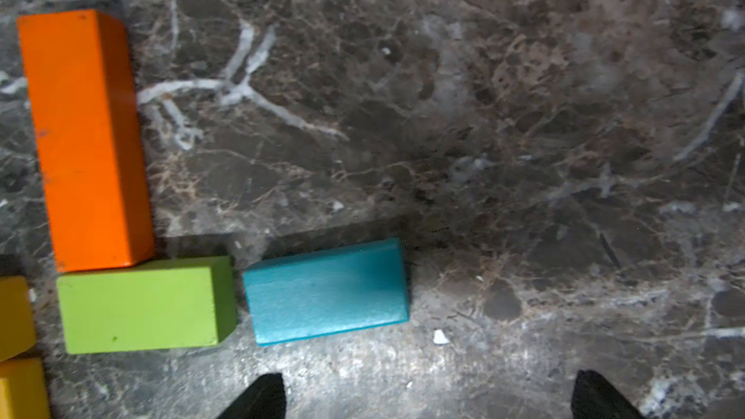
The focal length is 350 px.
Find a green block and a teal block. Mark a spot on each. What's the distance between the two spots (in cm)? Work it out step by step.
Green block: at (161, 304), depth ~ 13.6 cm
Teal block: at (332, 291), depth ~ 13.6 cm
Offset across the image ~ 6.6 cm
Depth offset = 13.6 - 13.6 = 0.0 cm
Distance = sqrt(offset across the image**2 + depth offset**2) = sqrt(6.6**2 + 0.0**2) = 6.6 cm
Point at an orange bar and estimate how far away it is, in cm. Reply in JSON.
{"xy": [74, 45], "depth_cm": 12.9}
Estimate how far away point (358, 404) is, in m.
0.155
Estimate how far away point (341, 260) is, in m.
0.135
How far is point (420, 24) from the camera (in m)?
0.142
